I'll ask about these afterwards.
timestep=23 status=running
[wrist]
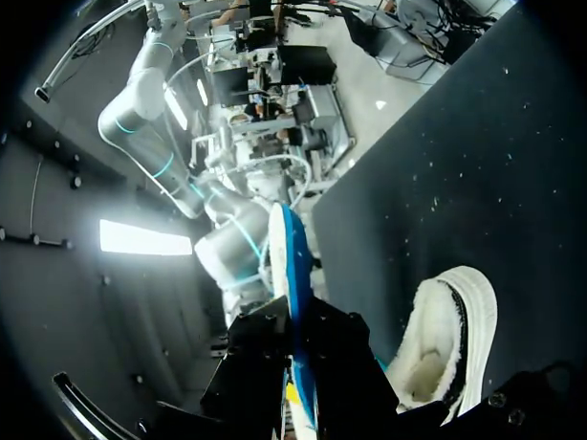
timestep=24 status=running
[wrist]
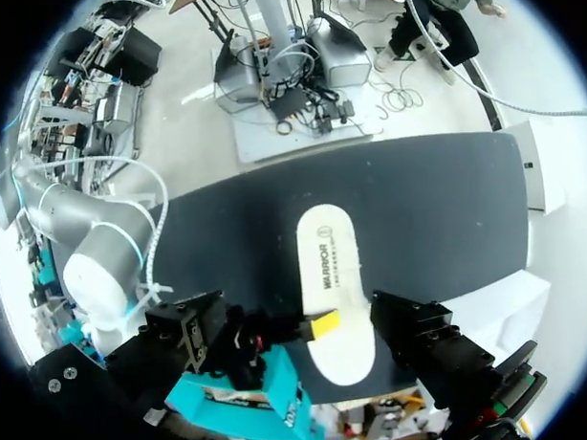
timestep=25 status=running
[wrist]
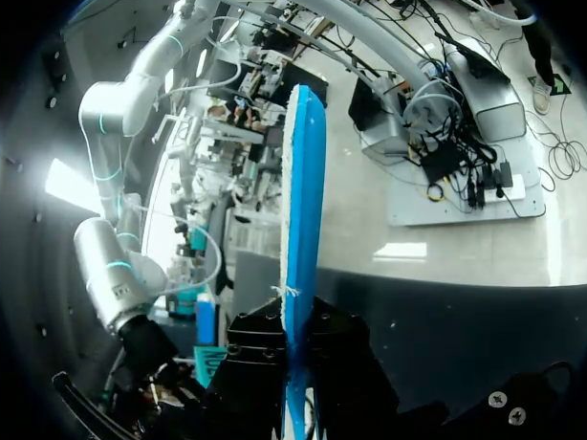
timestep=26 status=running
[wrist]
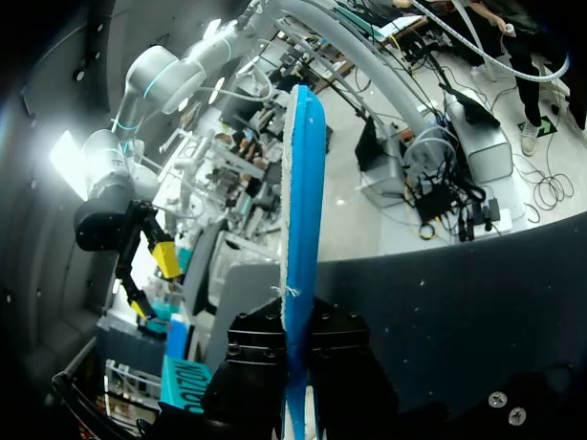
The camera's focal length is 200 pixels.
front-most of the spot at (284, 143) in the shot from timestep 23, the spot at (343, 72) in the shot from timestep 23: The spot at (343, 72) in the shot from timestep 23.
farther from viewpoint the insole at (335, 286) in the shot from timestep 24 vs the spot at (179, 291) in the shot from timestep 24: The spot at (179, 291) in the shot from timestep 24.
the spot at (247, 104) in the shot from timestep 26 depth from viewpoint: 1.85 m.
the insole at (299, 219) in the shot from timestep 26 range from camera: 0.07 m.
